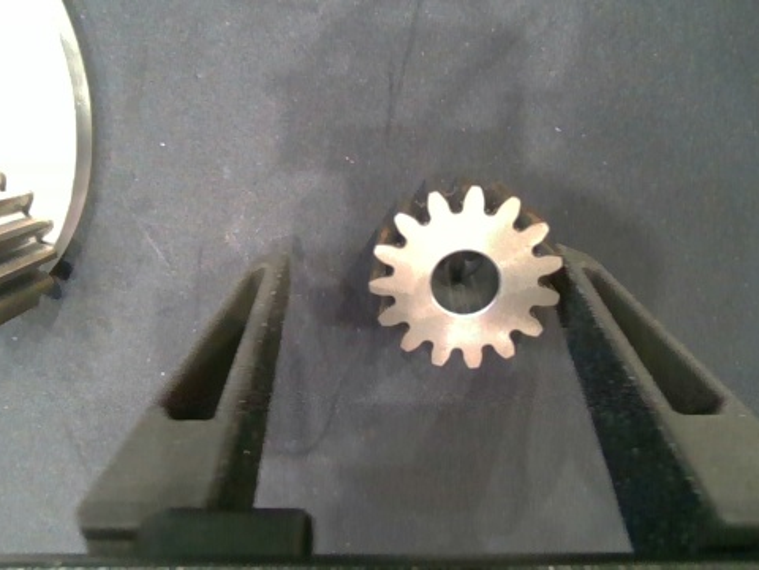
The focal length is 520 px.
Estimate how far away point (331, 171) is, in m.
0.130
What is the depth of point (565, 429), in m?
0.150
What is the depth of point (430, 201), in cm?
10.4
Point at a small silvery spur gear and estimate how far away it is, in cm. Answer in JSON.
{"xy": [451, 274], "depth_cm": 12.4}
